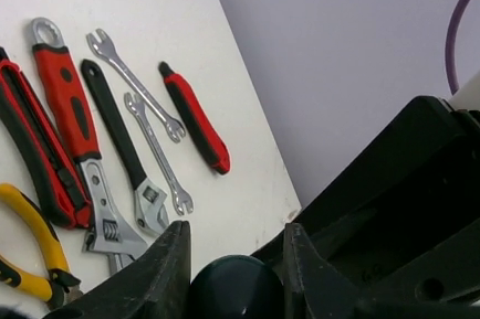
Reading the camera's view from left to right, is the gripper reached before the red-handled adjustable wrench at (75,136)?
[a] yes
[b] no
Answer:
b
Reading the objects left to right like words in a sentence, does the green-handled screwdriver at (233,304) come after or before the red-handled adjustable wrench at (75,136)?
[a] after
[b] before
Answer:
a
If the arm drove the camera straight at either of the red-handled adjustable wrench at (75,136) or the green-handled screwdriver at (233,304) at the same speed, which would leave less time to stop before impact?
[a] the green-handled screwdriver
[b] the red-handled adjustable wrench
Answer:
a
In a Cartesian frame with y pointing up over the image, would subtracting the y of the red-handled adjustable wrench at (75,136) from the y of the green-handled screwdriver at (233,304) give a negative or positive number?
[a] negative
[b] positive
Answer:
a
